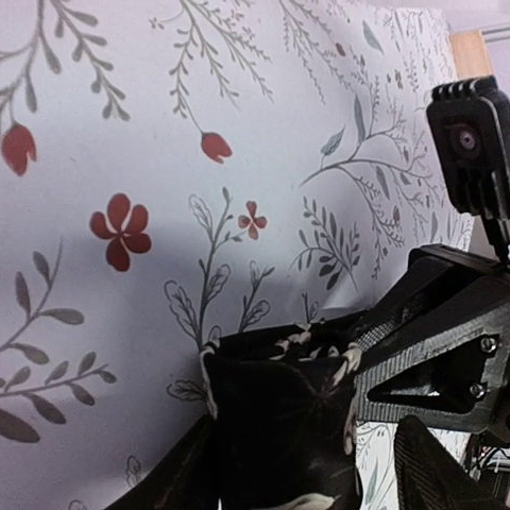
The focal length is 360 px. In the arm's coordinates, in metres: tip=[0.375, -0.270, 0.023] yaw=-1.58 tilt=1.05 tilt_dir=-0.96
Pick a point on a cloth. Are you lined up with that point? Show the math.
Cloth: pixel (202, 170)
Spot straight below the gripper: (245, 414)
Error right in the image ≈ -0.019 m
Error up in the image ≈ 0.074 m
Image right, in the arm's axes = (cos(yaw), sin(yaw)) = (cos(-1.58), sin(-1.58)) = (-0.009, -1.000)
Image up, in the arm's axes = (-sin(yaw), cos(yaw)) = (1.000, -0.009)
Move = error right × image right + error up × image up = -0.019 × (-0.009, -1.000) + 0.074 × (1.000, -0.009) = (0.074, 0.018) m
Goal = tip + move = (0.375, -0.270) + (0.074, 0.018) = (0.449, -0.252) m
Length of the move = √(0.074² + 0.018²) = 0.076 m
Lined up (within 0.02 m)? 0.076 ≥ 0.02, so no
